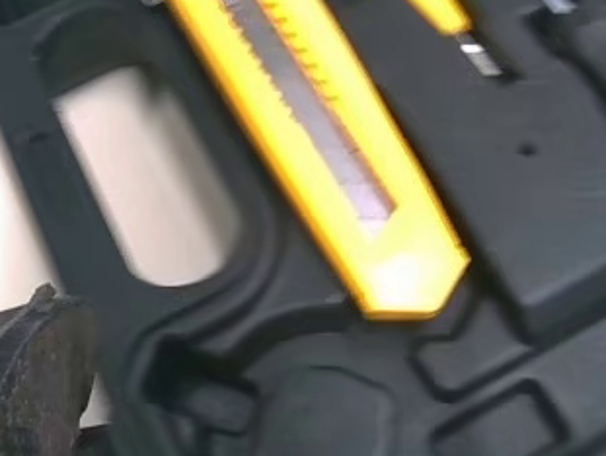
Q1. Which one's nearer, the handle cutout at (151, 178) or pixel (400, 287)? Reply in plain English.
A1. From the camera's viewpoint, the closer of the handle cutout at (151, 178) and pixel (400, 287) is pixel (400, 287).

Q2. In this picture, how far from the camera is pixel (445, 141)? Reply in plain English.
A2. The camera sees pixel (445, 141) at a depth of 6.7 inches.

Q3. Could you work out the distance between pixel (244, 402) and the handle cutout at (151, 178)? Reply in plain English.
A3. Pixel (244, 402) and the handle cutout at (151, 178) are 2.9 inches apart.

Q4. Tell me how far into the scene pixel (244, 402) sits, measured from the camera. Reply in plain English.
A4. Looking through the camera, pixel (244, 402) is about 6.1 inches away.

